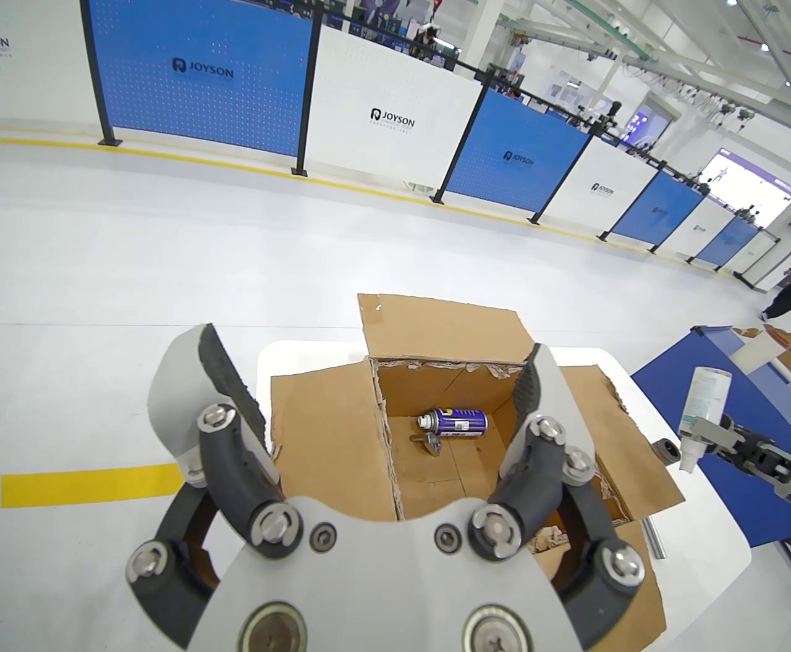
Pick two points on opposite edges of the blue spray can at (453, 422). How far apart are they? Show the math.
Real size ~ 12.3 cm
Edges: (416, 422), (488, 423)
Size in the image = sqrt((488 - 416)**2 + (423 - 422)**2) = 72 px
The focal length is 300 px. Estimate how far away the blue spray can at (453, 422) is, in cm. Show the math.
Distance = focal length * real size / size in the image = 300 * 12.3 / 72 = 51.2 cm
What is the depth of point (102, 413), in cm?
96.1
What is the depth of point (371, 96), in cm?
237.2
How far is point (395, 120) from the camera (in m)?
2.559
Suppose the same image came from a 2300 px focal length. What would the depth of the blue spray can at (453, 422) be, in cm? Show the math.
Distance = focal length * real size / size in the image = 2300 * 12.3 / 72 = 392.9 cm
